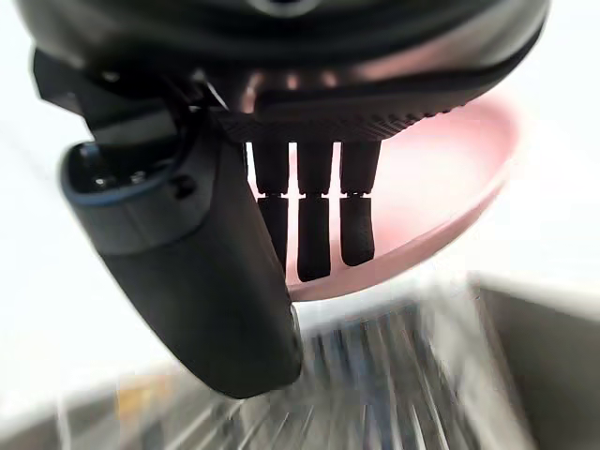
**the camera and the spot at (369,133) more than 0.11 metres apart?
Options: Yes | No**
No

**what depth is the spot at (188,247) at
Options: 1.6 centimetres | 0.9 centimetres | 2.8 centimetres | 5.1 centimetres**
5.1 centimetres

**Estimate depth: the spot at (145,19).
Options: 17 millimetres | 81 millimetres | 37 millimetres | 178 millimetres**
37 millimetres

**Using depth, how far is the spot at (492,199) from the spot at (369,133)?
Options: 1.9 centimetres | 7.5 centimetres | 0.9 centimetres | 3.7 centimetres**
7.5 centimetres

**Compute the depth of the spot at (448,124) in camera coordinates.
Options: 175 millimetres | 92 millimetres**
175 millimetres

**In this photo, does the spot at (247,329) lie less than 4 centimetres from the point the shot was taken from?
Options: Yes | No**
No

